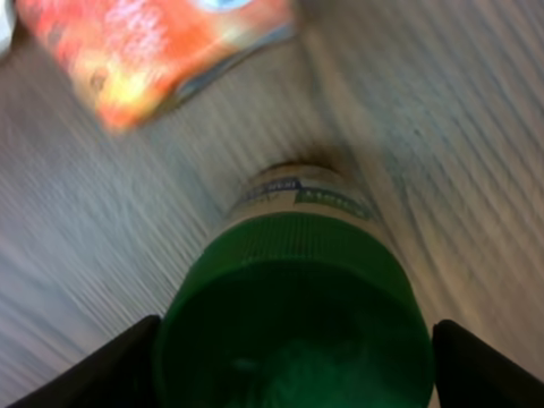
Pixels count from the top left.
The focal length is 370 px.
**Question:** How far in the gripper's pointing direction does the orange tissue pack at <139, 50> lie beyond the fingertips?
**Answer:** 51 mm

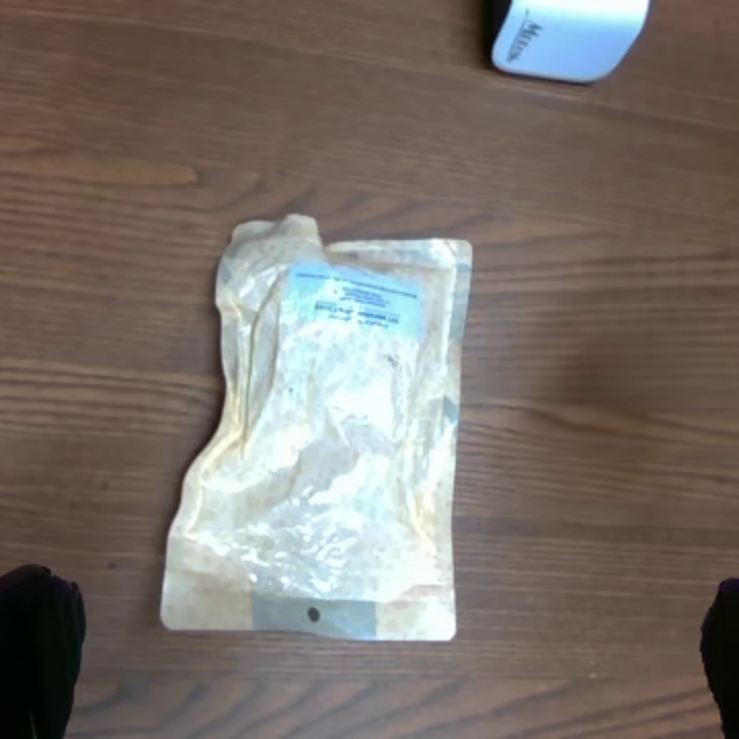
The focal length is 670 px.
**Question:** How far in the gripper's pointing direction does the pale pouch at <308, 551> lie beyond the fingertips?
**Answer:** 198 mm

